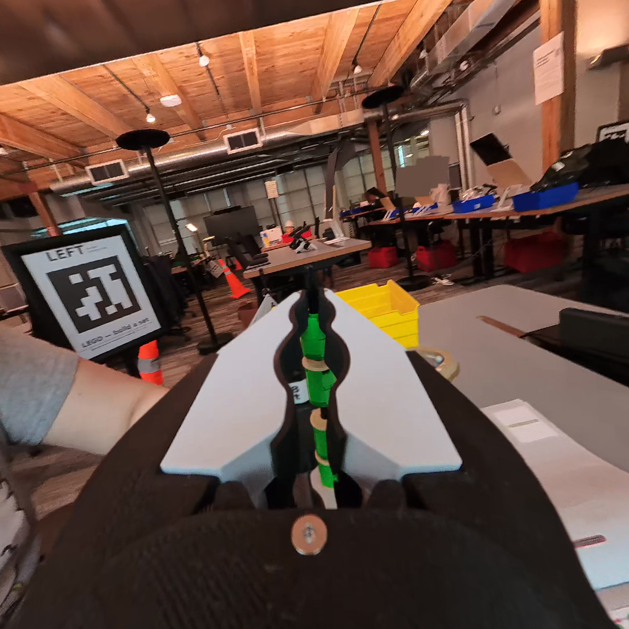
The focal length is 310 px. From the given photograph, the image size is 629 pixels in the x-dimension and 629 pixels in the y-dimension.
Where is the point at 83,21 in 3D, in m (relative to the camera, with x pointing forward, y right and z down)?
(2.242, -1.644, -2.076)

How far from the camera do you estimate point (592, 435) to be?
1.011 ft

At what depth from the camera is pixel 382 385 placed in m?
0.083

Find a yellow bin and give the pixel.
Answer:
(385, 311)

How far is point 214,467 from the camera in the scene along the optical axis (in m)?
0.063

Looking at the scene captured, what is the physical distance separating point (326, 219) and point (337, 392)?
2.257m

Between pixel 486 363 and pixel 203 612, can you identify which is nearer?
pixel 203 612

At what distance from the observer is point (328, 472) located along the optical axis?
0.187m

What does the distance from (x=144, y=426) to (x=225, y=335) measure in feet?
10.791

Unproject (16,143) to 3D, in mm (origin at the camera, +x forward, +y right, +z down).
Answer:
(4641, -4426, -2532)

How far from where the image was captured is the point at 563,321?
1.481ft

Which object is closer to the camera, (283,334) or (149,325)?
(283,334)

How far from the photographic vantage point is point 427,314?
2.370ft

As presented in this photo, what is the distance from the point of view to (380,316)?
502mm

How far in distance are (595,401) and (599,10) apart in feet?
22.984

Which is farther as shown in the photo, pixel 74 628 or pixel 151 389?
pixel 151 389

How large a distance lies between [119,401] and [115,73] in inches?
222.89

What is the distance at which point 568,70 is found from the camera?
2.652 metres
